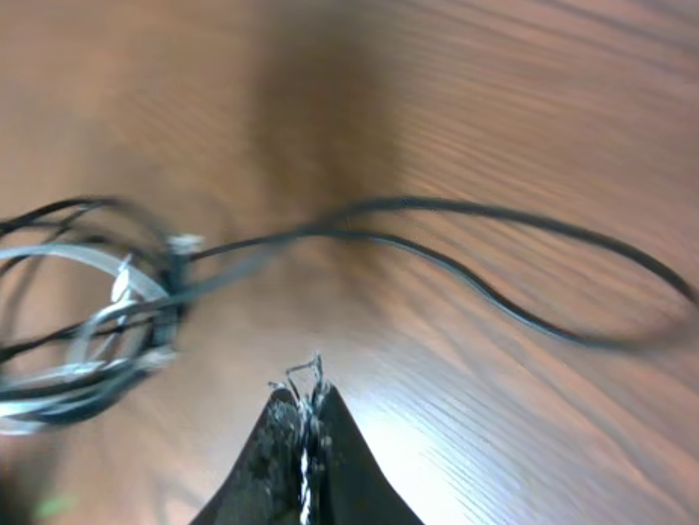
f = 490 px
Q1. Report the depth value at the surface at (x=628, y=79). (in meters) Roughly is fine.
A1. 0.28 m

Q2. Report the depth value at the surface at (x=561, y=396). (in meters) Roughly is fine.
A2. 0.27 m

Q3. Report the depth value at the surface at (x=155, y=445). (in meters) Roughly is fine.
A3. 0.39 m

